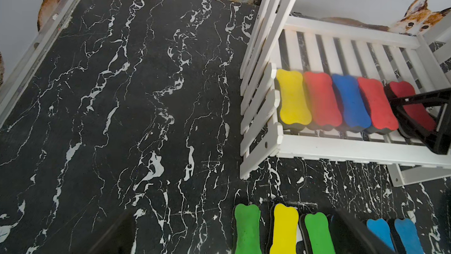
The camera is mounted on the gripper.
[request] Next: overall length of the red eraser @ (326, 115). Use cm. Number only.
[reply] 6.7
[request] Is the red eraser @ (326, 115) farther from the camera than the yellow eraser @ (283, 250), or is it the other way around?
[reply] yellow eraser
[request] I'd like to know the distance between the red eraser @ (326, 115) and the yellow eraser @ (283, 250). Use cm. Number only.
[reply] 18.8
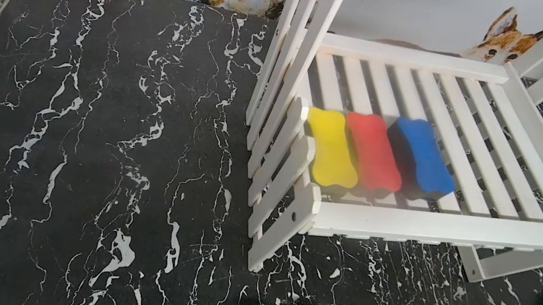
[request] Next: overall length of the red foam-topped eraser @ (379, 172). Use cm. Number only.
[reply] 6.6
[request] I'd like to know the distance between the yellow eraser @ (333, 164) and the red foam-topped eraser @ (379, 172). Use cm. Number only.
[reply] 3.9
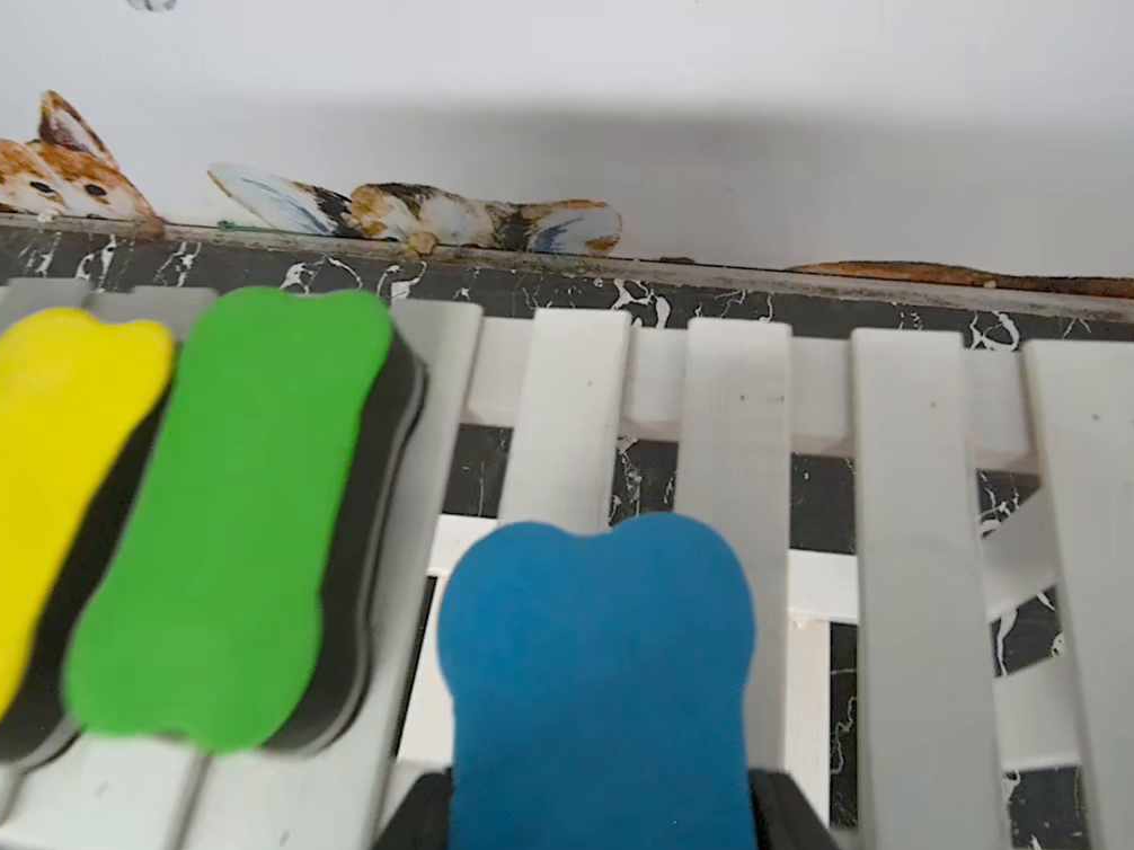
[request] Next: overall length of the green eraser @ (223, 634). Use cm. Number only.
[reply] 7.0
